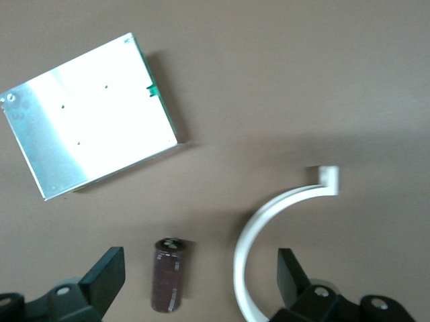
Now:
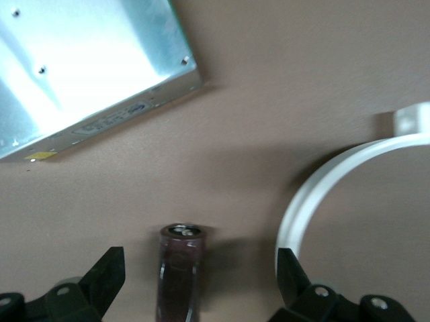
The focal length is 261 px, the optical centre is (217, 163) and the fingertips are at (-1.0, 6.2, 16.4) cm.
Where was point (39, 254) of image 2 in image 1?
[73, 255]
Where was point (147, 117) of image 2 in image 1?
[148, 164]
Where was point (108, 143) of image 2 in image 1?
[121, 181]
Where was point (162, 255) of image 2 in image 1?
[155, 262]
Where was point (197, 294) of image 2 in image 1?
[178, 288]
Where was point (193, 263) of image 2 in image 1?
[176, 268]
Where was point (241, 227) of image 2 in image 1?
[210, 242]
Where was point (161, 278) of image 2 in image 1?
[154, 276]
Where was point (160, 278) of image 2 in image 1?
[153, 276]
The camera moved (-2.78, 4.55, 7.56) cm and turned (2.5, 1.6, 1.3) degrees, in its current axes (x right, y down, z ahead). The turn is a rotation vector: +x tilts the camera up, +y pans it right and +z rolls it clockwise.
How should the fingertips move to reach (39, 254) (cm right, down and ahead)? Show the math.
In image 1: (73, 255)
Lens distortion: small
Corrected for the turn = (73, 255) rotated by (-2.5, -1.6, -1.3) degrees = (63, 273)
Parallax in x = 63 - 39 = 24 px
Pixels from centre = 63 - 217 = -154 px
Depth = (focal length * move right - pixels from centre * move ahead) / parallax = (261 * (-2.78) - (-154) * 7.56) / 24 = (-725.58 - (-1164.24)) / 24 = 438.66 / 24 = 18.3 cm
Right of the camera = (x - centre x) * depth / focal length = (39 - 217) * 18.3 / 261 = -12.5 cm
Down from the camera = (y - centre y) * depth / focal length = (254 - 163) * 18.3 / 261 = 6.4 cm
From the fingertips = (right, down, depth) - fingertips = (-12.5, 6.4, 18.3) - (-1.0, 6.2, 16.4) = (-11.5, 0.2, 1.9) cm
Between the fingers? no
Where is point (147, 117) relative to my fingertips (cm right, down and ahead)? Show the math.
In image 1: (148, 164)
Lens distortion: small
Corrected for the turn = (148, 164) rotated by (-2.5, -1.6, -1.3) degrees = (140, 177)
Parallax in y = 177 - 117 = 60 px
Pixels from centre = 177 - 163 = 14 px
Depth = (focal length * move down - pixels from centre * move ahead) / parallax = (261 * 4.55 - 14 * 7.56) / 60 = (1187.55 - 105.84) / 60 = 1081.71 / 60 = 18.0 cm
Right of the camera = (x - centre x) * depth / focal length = (147 - 217) * 18.0 / 261 = -4.8 cm
Down from the camera = (y - centre y) * depth / focal length = (117 - 163) * 18.0 / 261 = -3.2 cm
From the fingertips = (right, down, depth) - fingertips = (-4.8, -3.2, 18.0) - (-1.0, 6.2, 16.4) = (-3.8, -9.4, 1.6) cm
Between the fingers? no
